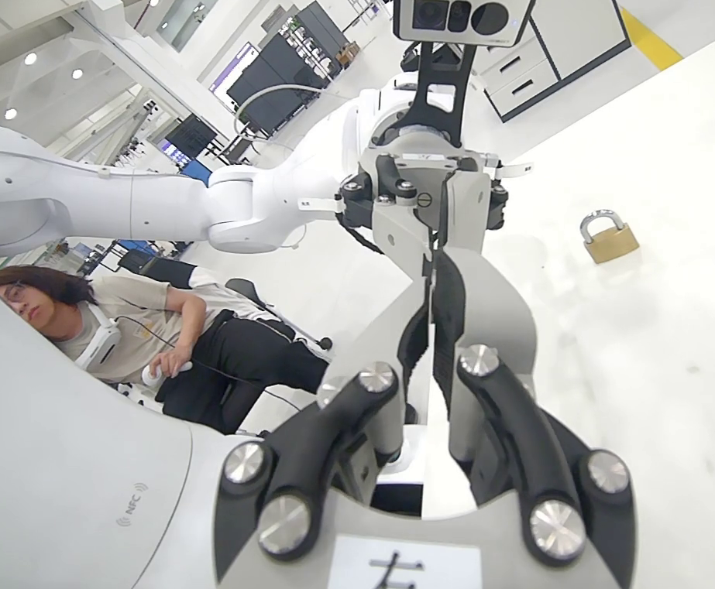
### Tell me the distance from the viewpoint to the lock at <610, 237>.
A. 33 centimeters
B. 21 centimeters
A.

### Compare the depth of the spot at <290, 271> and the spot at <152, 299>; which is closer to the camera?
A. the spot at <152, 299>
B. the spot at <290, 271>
A.

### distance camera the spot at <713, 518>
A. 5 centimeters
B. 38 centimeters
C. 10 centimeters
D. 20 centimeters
D.

